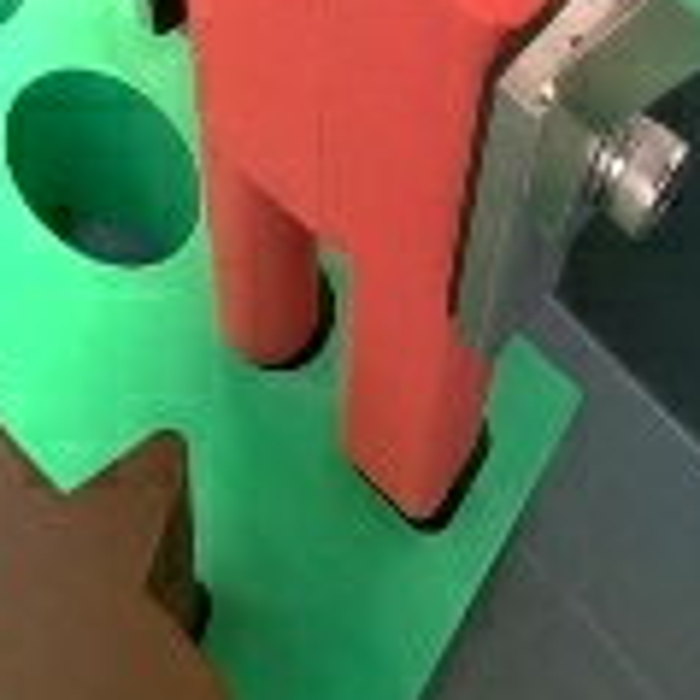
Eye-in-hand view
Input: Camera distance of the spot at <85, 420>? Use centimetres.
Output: ~19.5cm
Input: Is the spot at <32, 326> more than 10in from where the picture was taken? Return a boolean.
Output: false
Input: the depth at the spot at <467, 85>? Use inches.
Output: ~4.4in
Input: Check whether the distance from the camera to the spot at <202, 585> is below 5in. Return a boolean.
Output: false
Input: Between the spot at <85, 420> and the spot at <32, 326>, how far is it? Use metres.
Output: ~0.022m
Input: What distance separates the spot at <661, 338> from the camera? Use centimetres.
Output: ~26.6cm
